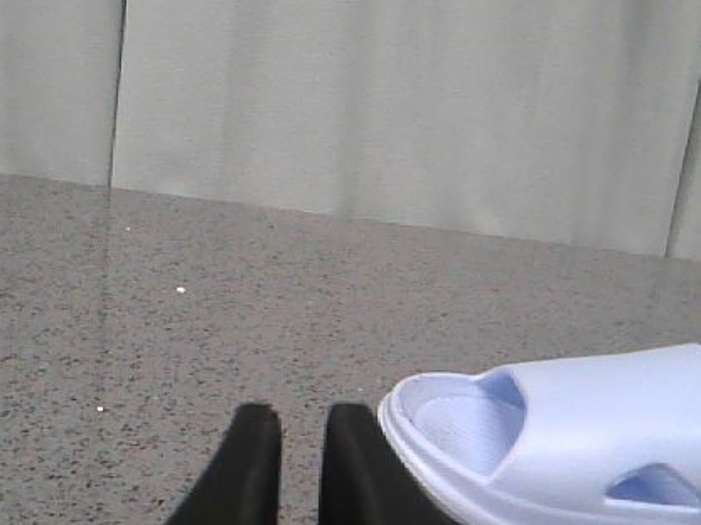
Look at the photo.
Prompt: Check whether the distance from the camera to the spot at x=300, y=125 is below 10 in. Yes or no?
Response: no

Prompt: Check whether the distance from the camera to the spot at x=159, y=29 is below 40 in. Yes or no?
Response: yes

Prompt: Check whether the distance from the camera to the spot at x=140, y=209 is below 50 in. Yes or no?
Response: yes

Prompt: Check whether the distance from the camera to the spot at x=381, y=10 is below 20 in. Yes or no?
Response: no

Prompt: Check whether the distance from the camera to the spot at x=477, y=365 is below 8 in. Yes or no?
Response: no

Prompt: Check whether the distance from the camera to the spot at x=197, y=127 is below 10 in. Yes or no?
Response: no

